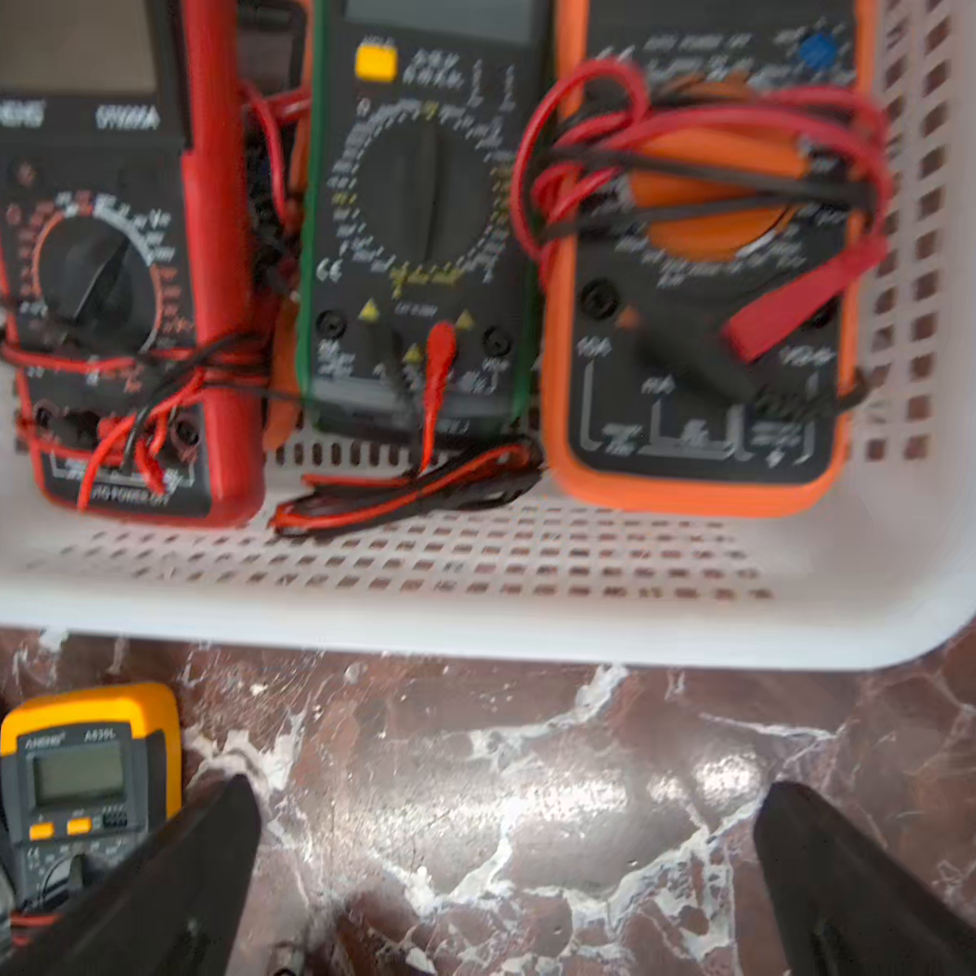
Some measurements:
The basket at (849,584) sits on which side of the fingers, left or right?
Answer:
I'd say right.
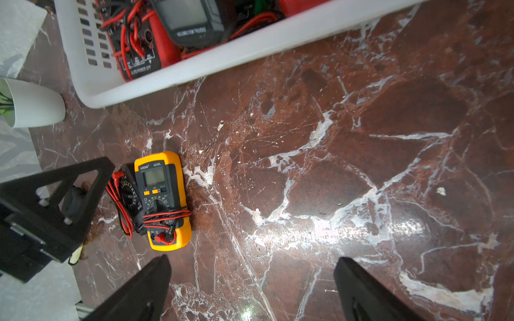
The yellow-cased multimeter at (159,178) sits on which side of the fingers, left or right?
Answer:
I'd say left.
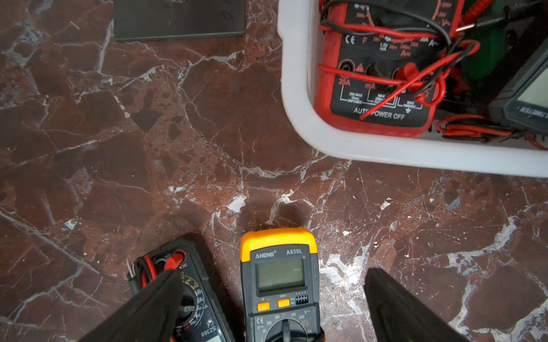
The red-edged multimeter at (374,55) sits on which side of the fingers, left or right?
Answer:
I'd say right.
